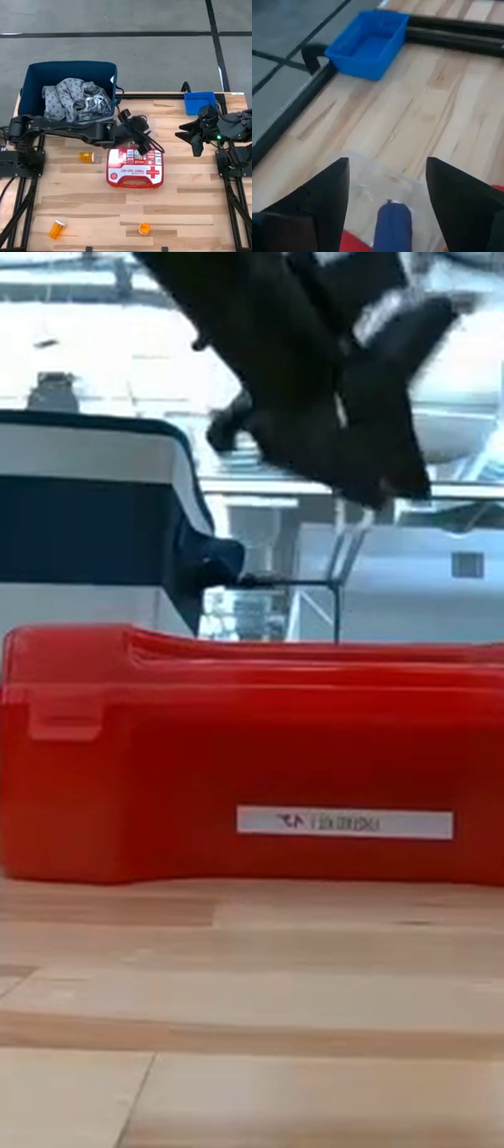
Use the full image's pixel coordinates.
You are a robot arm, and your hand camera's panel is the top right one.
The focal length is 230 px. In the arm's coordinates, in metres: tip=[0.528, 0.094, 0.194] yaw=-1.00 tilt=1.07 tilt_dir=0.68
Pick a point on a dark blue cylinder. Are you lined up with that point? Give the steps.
Dark blue cylinder: pixel (393, 224)
Going straight down, the gripper lands at: (409, 241)
Gap right in the picture ≈ -0.015 m
Gap up in the picture ≈ 0.018 m
Picture right, in the arm's axes = (cos(yaw), sin(yaw)) = (cos(-1.00), sin(-1.00)) = (0.540, -0.841)
Picture up, in the arm's axes = (-sin(yaw), cos(yaw)) = (0.841, 0.540)
Move = gap right · picture right + gap up · picture up = -0.015 · (0.540, -0.841) + 0.018 · (0.841, 0.540) = (0.007, 0.022) m
Target = tip + move = (0.528, 0.094) + (0.007, 0.022) = (0.535, 0.116) m
Distance to move = √(0.007² + 0.022²) = 0.023 m
Lined up (within 0.02 m)? 0.023 ≥ 0.02, so no
